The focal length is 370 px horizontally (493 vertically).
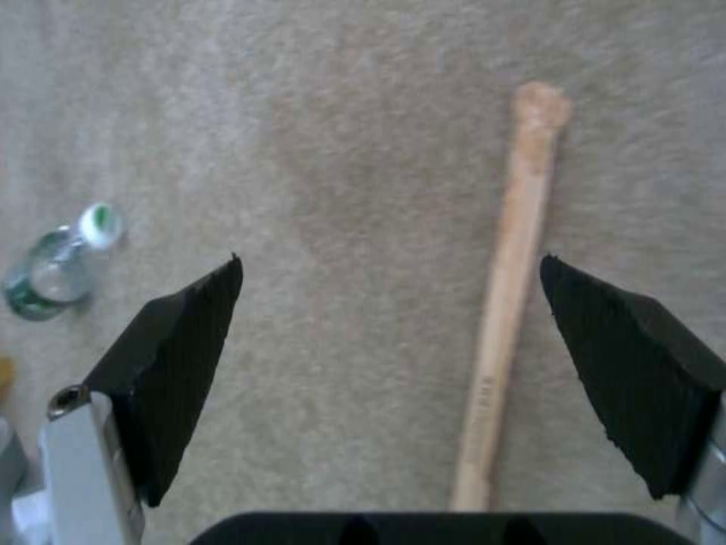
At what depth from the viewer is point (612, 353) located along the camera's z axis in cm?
8.8

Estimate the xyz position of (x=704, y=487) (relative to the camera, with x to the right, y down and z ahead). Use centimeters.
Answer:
(6.4, 3.0, 6.8)

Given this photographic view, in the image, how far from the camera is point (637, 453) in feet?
0.27

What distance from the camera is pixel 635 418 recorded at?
82mm

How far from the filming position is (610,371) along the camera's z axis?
89mm

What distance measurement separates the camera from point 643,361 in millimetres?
78

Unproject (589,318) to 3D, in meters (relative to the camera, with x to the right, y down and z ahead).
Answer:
(0.059, 0.009, 0.096)

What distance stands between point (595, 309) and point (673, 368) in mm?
23

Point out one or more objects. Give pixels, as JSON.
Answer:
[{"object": "wooden stick", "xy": [507, 302]}]

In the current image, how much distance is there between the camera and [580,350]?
0.10 m

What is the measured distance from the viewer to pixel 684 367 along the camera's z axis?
7.0cm

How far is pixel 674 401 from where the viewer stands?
0.07 metres
